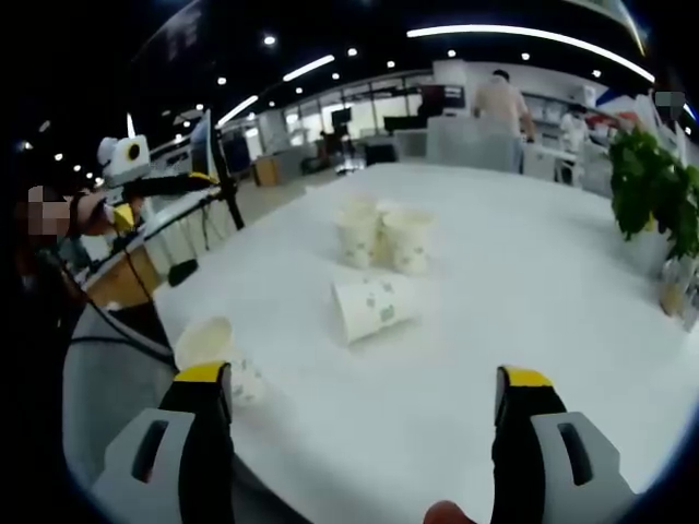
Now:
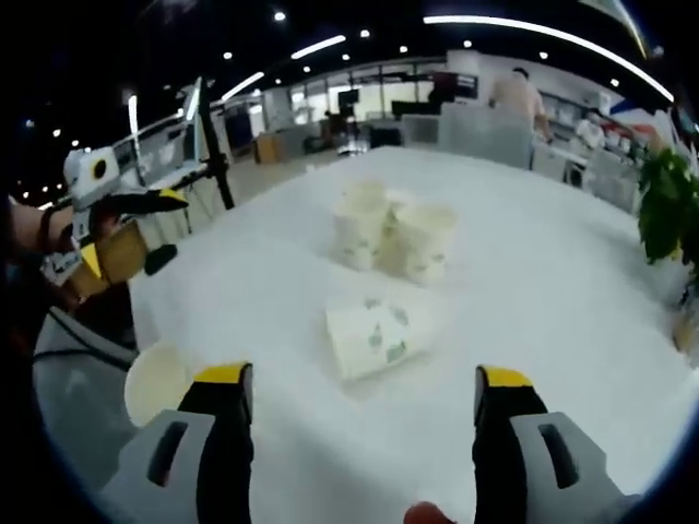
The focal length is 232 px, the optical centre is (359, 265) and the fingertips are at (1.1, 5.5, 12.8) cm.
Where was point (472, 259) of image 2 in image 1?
[452, 252]
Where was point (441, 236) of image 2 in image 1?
[418, 231]
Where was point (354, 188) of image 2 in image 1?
[352, 203]
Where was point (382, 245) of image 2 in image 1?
[376, 247]
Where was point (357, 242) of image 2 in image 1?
[355, 245]
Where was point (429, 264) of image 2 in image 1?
[412, 256]
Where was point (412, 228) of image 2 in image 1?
[396, 229]
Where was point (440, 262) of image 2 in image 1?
[421, 254]
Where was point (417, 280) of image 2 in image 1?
[405, 271]
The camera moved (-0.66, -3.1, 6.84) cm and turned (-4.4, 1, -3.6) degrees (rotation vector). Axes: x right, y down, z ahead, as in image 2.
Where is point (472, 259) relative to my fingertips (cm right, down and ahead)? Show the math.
Same point in image 1: (452, 252)
Lens distortion: too large to triangulate
Depth by eye ≈ 30.8 cm
Right of the camera ≈ 16.3 cm
Down from the camera ≈ -0.9 cm
From the fingertips = (right, down, depth) - fingertips = (16.3, -0.9, 30.8) - (1.1, 5.5, 12.8) = (15.2, -6.4, 18.0) cm
Is that point where the fingertips would close? no
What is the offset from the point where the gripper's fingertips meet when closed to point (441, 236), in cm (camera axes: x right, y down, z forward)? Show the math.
Same point in image 1: (418, 231)
Lens distortion: too large to triangulate
Depth by eye ≈ 23.1 cm
Right of the camera ≈ 8.6 cm
Down from the camera ≈ -3.1 cm
From the fingertips = (right, down, depth) - fingertips = (8.6, -3.1, 23.1) - (1.1, 5.5, 12.8) = (7.5, -8.6, 10.3) cm
Is that point where the fingertips would close? no
